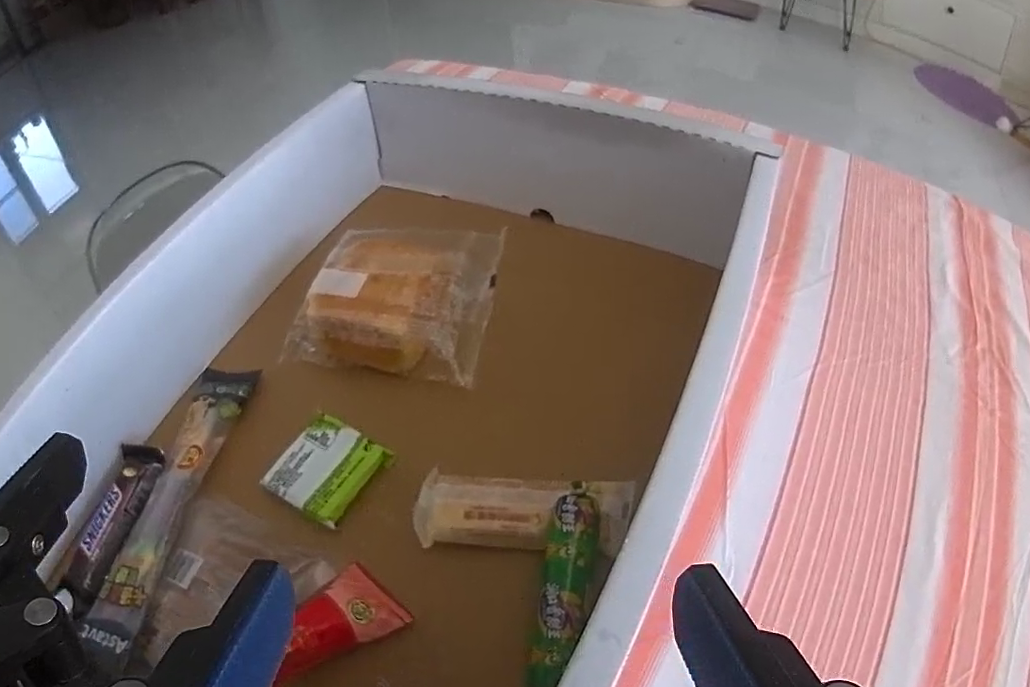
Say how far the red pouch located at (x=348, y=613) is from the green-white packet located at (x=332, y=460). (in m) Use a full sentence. The actual distance between the red pouch located at (x=348, y=613) and the green-white packet located at (x=332, y=460) is close to 0.082 m.
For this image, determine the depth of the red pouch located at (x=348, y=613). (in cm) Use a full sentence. The red pouch located at (x=348, y=613) lies at roughly 25.6 cm from the camera.
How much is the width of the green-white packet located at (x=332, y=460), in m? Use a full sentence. The estimated width of the green-white packet located at (x=332, y=460) is 0.051 m.
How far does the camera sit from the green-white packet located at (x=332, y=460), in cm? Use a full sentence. Along the camera's viewing axis, the green-white packet located at (x=332, y=460) is 30.6 cm out.
